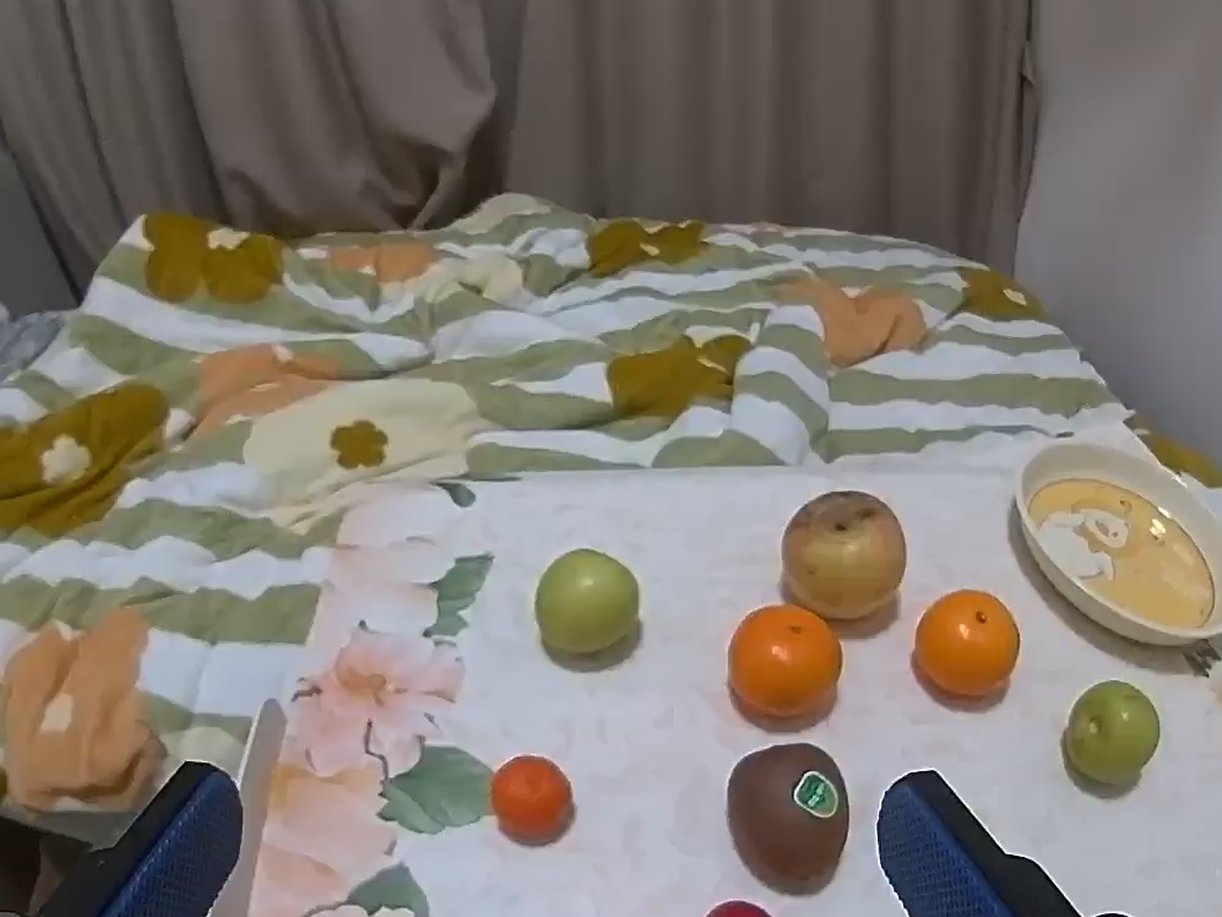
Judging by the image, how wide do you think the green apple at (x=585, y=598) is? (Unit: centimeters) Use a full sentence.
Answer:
The green apple at (x=585, y=598) is approximately 5.3 cm in width.
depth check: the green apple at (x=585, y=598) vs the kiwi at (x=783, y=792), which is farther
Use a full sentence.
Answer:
Between the green apple at (x=585, y=598) and the kiwi at (x=783, y=792), the object deeper in the scene is the green apple.
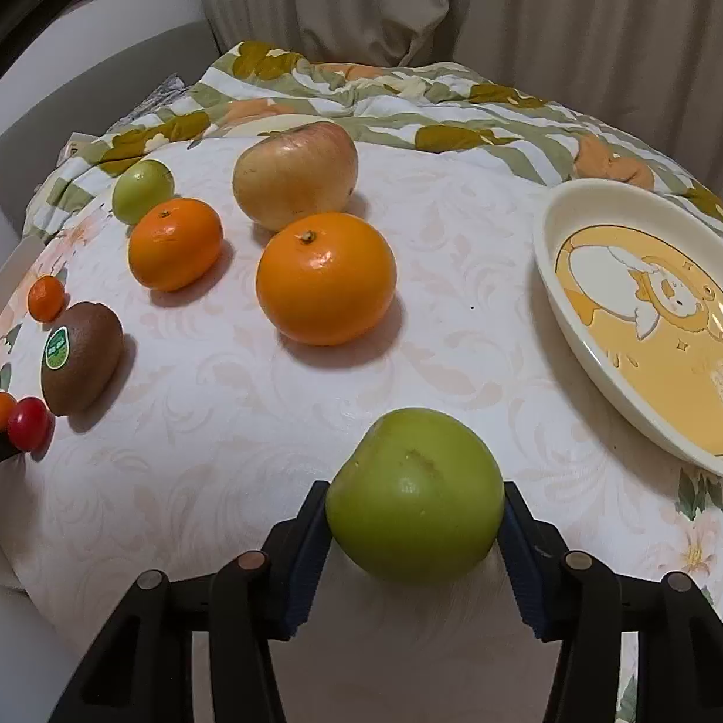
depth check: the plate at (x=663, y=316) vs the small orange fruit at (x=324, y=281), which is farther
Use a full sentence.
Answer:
Between the plate at (x=663, y=316) and the small orange fruit at (x=324, y=281), the object deeper in the scene is the plate.
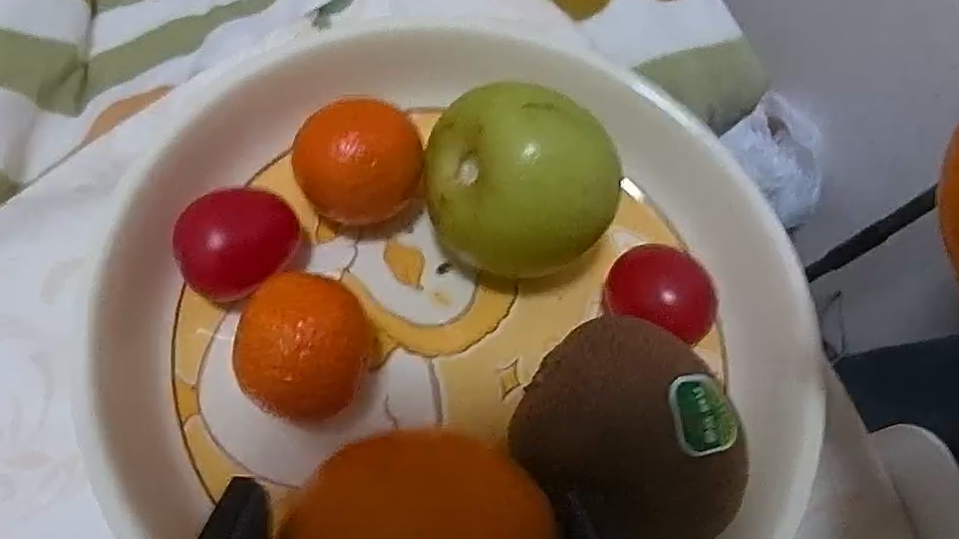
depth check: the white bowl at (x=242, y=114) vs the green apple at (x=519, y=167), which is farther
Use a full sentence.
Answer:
Between the white bowl at (x=242, y=114) and the green apple at (x=519, y=167), the object deeper in the scene is the white bowl.
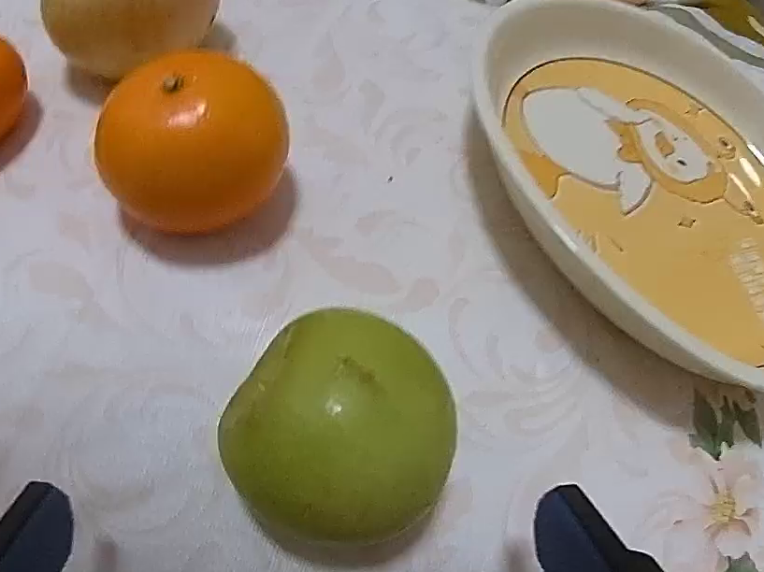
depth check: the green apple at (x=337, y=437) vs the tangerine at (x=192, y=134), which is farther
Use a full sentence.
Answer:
Between the green apple at (x=337, y=437) and the tangerine at (x=192, y=134), the object deeper in the scene is the tangerine.
